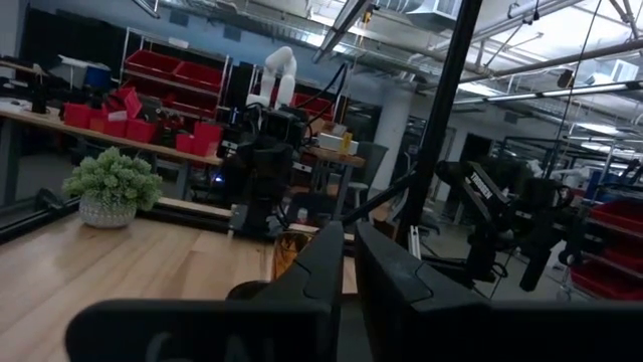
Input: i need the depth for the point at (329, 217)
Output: approx. 2.52 m
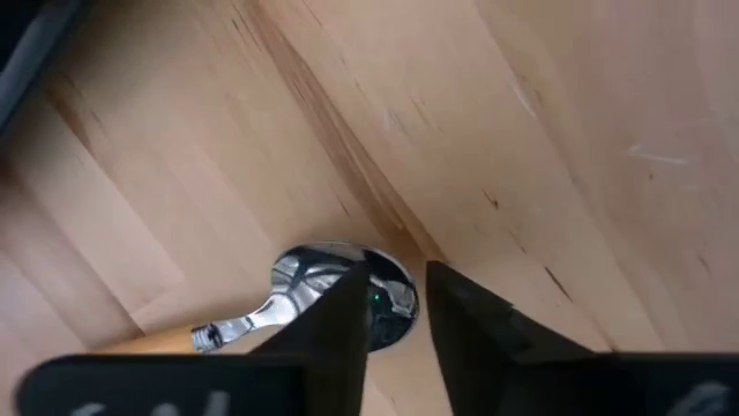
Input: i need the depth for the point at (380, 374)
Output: approx. 0.14 m
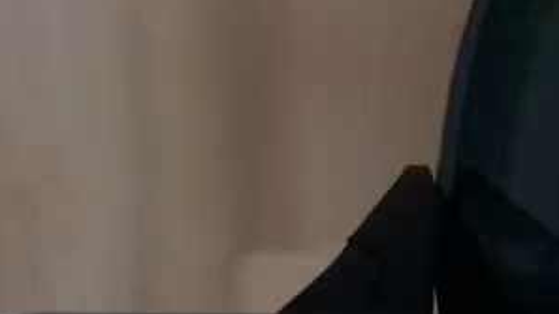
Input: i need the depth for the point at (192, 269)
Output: approx. 0.22 m
